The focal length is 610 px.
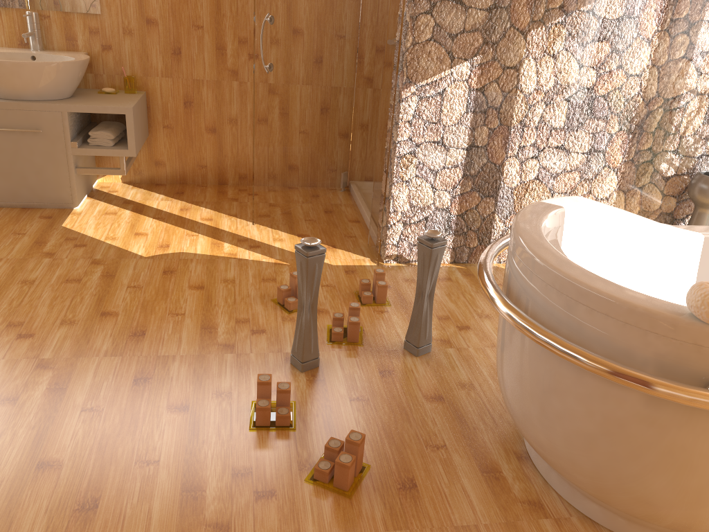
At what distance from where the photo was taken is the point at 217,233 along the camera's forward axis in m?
3.24

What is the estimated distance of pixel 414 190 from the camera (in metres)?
2.87

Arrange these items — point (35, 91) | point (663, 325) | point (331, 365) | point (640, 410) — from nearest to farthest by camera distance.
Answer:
point (663, 325) < point (640, 410) < point (331, 365) < point (35, 91)

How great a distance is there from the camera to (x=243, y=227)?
132 inches

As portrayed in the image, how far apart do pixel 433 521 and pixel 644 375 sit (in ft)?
2.23

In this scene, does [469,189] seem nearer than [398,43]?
No

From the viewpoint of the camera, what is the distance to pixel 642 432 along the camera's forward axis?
134cm

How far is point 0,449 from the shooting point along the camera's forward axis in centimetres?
170

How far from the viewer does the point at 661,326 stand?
124 cm

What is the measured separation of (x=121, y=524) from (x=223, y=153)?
9.07ft

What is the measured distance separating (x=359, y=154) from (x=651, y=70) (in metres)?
1.82

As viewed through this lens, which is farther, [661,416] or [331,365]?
[331,365]

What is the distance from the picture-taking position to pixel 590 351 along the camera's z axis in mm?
1303

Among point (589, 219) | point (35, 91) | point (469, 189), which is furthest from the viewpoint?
point (35, 91)

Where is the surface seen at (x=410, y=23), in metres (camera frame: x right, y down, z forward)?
(0.23, -1.01, 2.56)

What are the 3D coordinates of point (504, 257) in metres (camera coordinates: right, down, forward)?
(0.76, -0.04, 3.11)

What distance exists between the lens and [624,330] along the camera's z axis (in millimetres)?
1287

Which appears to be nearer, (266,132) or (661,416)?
(661,416)

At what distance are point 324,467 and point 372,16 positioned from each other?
2889mm

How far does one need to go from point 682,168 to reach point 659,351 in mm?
2164

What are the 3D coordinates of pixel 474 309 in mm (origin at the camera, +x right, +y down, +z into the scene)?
(524, 189, 2677)

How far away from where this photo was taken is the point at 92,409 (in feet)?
6.20

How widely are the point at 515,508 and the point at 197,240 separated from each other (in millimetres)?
2087
